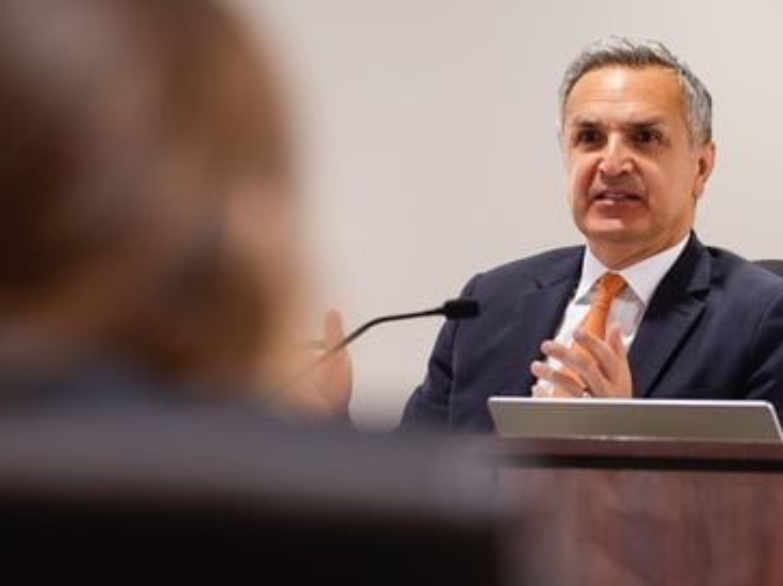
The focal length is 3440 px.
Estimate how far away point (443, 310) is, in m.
5.275
